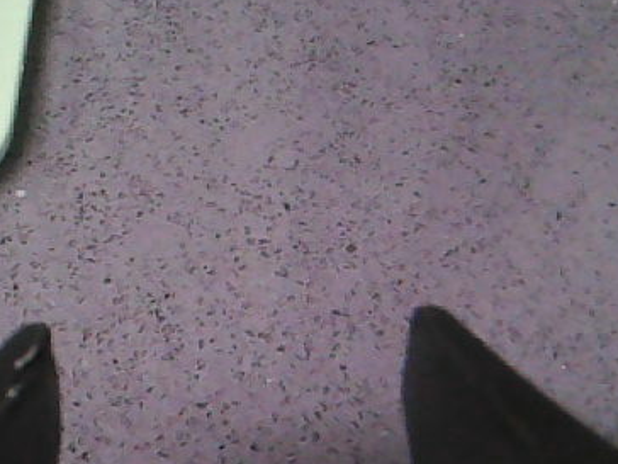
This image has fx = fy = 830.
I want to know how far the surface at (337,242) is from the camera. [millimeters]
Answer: 291mm
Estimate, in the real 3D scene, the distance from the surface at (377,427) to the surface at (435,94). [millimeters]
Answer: 132mm
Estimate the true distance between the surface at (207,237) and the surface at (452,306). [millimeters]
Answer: 84mm
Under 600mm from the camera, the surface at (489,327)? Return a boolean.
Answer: true
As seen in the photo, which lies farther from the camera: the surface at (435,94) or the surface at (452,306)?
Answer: the surface at (435,94)
